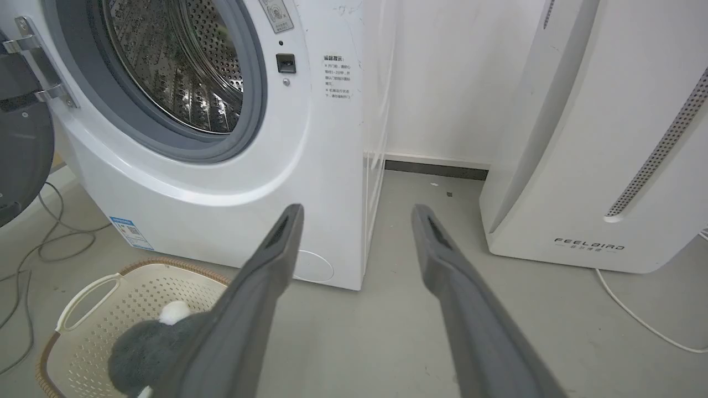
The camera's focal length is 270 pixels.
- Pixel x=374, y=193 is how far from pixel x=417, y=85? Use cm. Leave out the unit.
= 38.3
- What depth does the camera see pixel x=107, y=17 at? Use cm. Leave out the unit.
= 43.3
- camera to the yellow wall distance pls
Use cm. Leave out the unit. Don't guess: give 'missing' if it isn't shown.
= missing
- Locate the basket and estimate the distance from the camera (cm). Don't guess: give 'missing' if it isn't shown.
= x=116, y=293, 48.7 centimetres
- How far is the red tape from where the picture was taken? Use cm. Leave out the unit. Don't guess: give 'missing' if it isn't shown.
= missing
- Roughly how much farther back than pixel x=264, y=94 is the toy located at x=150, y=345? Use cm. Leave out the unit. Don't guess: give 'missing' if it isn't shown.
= 6.4
